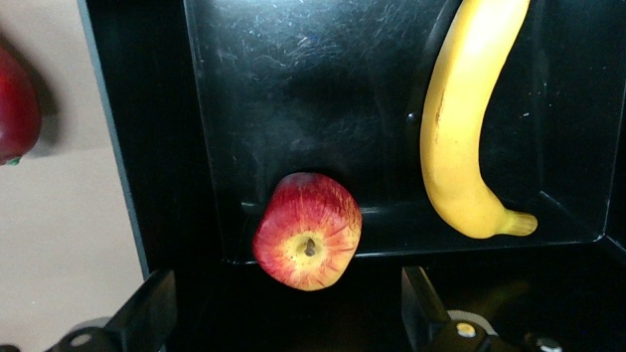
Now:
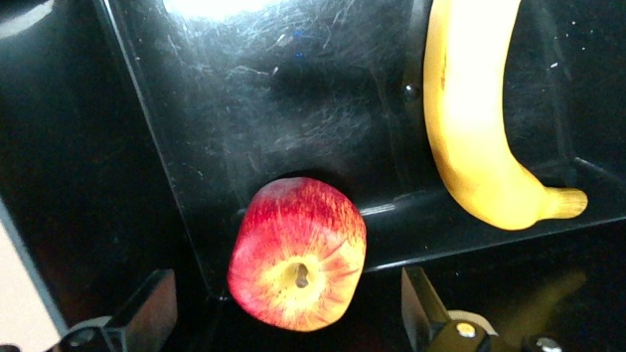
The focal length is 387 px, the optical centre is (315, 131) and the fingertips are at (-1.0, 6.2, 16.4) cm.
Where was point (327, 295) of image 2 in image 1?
[327, 264]
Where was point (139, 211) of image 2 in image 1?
[190, 181]
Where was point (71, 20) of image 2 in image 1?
[162, 25]
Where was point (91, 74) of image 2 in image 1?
[171, 68]
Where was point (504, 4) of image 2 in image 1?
[489, 68]
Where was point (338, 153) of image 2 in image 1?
[347, 159]
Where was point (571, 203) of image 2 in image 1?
[524, 224]
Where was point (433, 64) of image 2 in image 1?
[432, 101]
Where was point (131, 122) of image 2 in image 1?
[191, 110]
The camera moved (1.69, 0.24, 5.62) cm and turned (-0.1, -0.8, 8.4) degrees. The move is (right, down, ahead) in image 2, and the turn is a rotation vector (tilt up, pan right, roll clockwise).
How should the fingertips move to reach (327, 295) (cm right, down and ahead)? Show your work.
Match in image 1: (327, 264)
Lens distortion: small
Corrected for the turn = (327, 264) rotated by (0.1, 0.8, -8.4) degrees = (352, 260)
Disparity in y = 260 - 295 = -35 px
Pixels from centre = 260 - 131 = 129 px
Depth = (focal length * move down - pixels from centre * move ahead) / disparity = (387 * 0.24 - 129 * 5.62) / (-35) = (92.88 - 724.98) / (-35) = -632.1 / (-35) = 18.1 cm
Right of the camera = (x - centre x) * depth / focal length = (327 - 315) * 18.1 / 387 = 0.6 cm
Down from the camera = (y - centre y) * depth / focal length = (295 - 131) * 18.1 / 387 = 7.7 cm
Offset = (right, down, depth) - fingertips = (0.6, 7.7, 18.1) - (-1.0, 6.2, 16.4) = (1.6, 1.5, 1.7) cm
If I closed now, would that point be between the fingertips? no
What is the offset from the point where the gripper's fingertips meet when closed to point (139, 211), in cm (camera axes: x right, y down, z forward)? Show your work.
Match in image 1: (190, 181)
Lens distortion: small
Corrected for the turn = (190, 181) rotated by (0.1, 0.8, -8.4) degrees = (204, 197)
Disparity in x = 204 - 139 = 65 px
Pixels from centre = 204 - 315 = -111 px
Depth = (focal length * move right - pixels from centre * move ahead) / disparity = (387 * 1.69 - (-111) * 5.62) / 65 = (654.03 - (-623.82)) / 65 = 1277.85 / 65 = 19.7 cm
Right of the camera = (x - centre x) * depth / focal length = (139 - 315) * 19.7 / 387 = -9.0 cm
Down from the camera = (y - centre y) * depth / focal length = (211 - 131) * 19.7 / 387 = 4.1 cm
Offset = (right, down, depth) - fingertips = (-9.0, 4.1, 19.7) - (-1.0, 6.2, 16.4) = (-8.0, -2.1, 3.3) cm
If I closed now, would that point be between the fingertips? no
